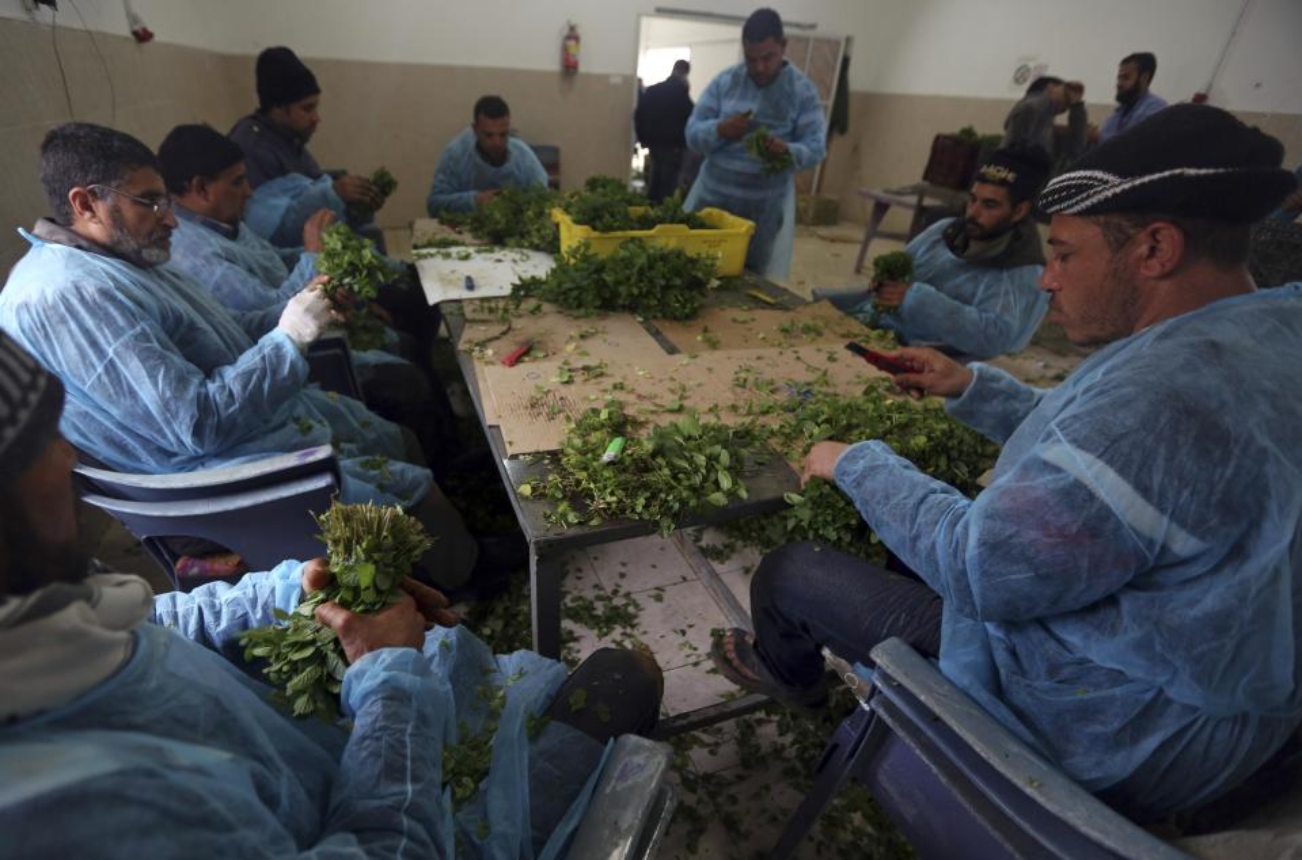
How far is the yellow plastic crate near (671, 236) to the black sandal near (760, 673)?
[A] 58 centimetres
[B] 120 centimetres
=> B
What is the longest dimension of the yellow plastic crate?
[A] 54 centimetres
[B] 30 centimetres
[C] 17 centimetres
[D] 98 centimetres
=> A
